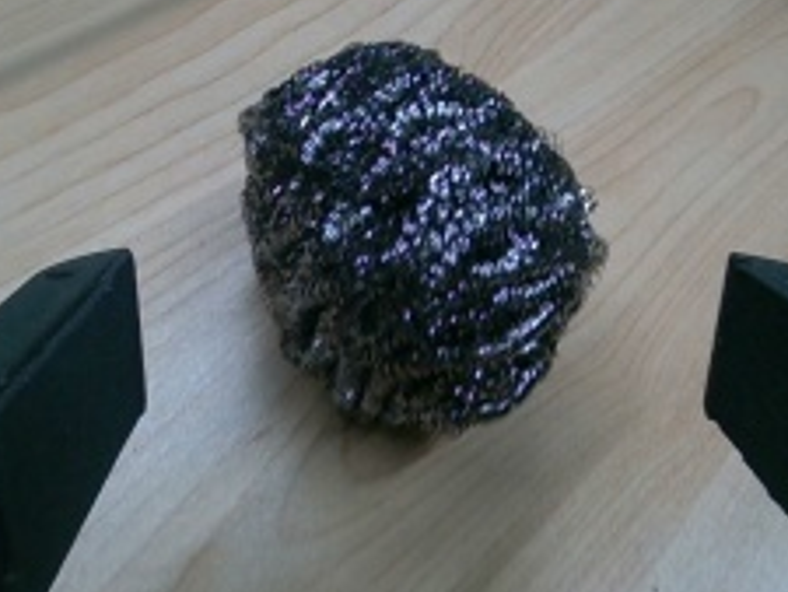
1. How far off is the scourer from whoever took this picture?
It's about 10.3 centimetres away.
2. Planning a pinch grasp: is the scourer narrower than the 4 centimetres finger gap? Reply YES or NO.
NO
